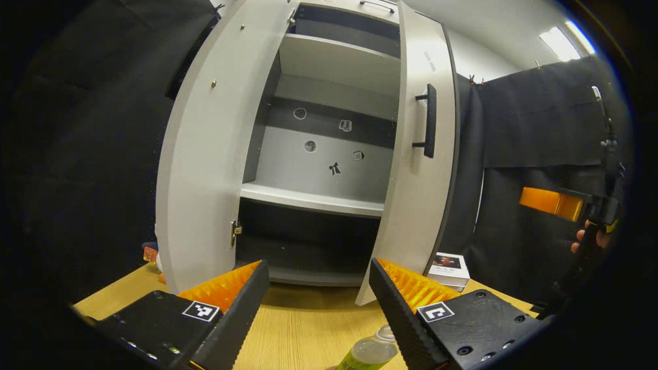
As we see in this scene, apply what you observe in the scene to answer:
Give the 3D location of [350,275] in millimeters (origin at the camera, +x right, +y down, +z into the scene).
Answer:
(54, 250, 458)

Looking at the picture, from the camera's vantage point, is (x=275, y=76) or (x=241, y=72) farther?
(x=275, y=76)

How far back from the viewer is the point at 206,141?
18.0 centimetres

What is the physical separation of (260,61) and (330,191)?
489 millimetres

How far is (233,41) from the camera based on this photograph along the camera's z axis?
0.510 feet

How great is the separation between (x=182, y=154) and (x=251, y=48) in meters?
0.208

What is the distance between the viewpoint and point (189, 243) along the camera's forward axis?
6.72 inches

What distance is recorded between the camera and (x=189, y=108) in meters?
0.130

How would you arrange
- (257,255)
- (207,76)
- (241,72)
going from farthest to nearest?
(257,255), (241,72), (207,76)

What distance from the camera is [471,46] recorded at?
1.059 m

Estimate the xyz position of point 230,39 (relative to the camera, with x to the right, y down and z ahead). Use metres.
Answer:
(-0.103, -0.171, 0.145)

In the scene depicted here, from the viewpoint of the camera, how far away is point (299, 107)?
24.32 inches

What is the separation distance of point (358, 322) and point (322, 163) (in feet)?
1.775

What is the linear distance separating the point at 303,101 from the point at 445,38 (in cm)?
54.3

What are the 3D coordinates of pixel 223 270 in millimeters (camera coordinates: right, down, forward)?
(-177, 169, 294)

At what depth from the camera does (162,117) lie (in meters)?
0.653

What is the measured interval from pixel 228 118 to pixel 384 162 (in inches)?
21.78

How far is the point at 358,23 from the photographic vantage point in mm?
440

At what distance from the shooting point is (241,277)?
0.396 ft

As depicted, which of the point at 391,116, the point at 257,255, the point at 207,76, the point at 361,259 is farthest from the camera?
the point at 391,116

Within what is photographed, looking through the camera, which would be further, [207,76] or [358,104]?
[358,104]

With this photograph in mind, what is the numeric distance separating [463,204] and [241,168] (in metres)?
1.206

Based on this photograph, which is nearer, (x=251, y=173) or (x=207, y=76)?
(x=207, y=76)
